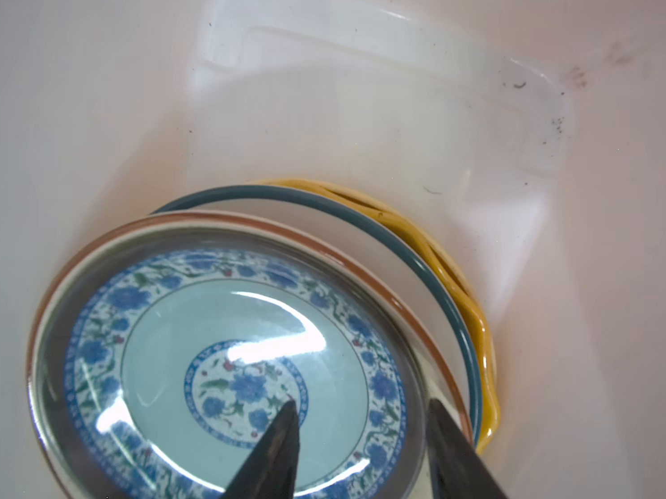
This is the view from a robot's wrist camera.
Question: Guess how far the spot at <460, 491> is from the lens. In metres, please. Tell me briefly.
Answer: I'd say 0.063 m.

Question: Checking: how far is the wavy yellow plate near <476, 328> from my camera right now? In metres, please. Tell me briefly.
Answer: Roughly 0.128 m from the viewpoint.

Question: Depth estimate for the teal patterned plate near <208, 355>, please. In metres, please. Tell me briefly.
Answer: The teal patterned plate near <208, 355> sits about 0.132 m away.

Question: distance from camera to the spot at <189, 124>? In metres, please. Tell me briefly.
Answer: Close to 0.167 m.

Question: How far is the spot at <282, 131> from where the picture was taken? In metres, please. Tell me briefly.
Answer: 0.160 m, roughly.

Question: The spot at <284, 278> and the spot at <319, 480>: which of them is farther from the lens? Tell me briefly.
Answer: Farther: the spot at <319, 480>

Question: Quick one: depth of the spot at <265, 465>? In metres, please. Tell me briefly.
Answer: The camera is 0.070 m from the spot at <265, 465>.

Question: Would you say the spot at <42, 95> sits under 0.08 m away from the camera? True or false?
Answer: false

